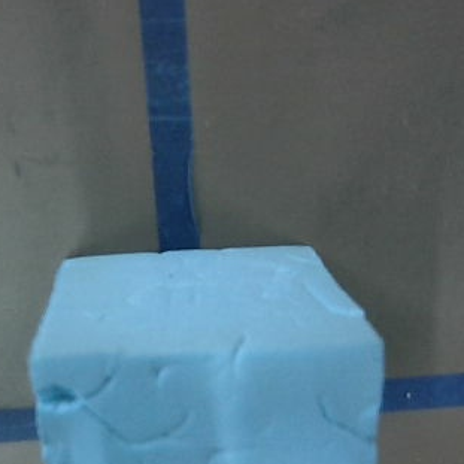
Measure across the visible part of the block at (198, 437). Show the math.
Actual size ≈ 5.7 cm
Edges: (41, 437), (375, 437)
Apparent size = 375 - 41 = 334 px
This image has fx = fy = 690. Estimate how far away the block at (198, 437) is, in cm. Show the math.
Depth = focal length * actual size / apparent size = 690 * 5.7 / 334 = 11.8 cm
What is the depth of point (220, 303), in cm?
13.4
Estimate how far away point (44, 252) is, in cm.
16.9
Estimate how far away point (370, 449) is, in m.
0.120
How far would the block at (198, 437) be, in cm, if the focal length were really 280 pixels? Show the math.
Depth = focal length * actual size / apparent size = 280 * 5.7 / 334 = 4.8 cm
